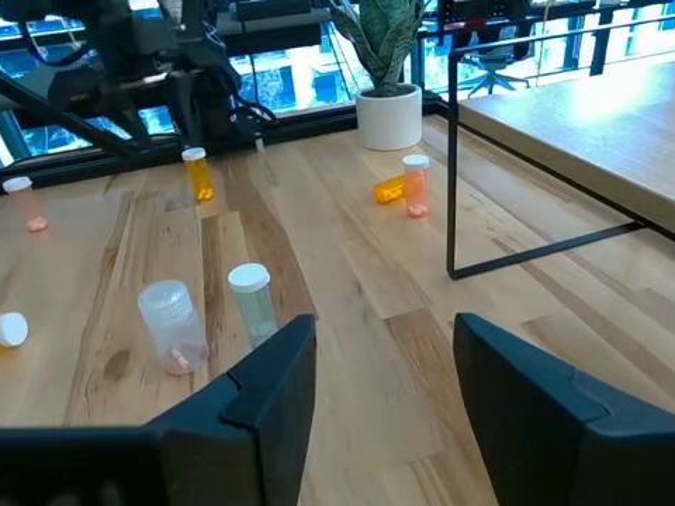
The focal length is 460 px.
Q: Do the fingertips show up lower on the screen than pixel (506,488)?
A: no
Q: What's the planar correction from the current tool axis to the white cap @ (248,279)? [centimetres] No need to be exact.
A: left: 8 centimetres / down: 7 centimetres
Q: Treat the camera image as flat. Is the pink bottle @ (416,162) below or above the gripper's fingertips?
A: above
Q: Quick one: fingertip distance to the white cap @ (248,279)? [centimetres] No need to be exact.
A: 22 centimetres
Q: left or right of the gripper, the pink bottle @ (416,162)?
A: right
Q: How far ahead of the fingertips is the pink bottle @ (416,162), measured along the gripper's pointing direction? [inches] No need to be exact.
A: 14 inches
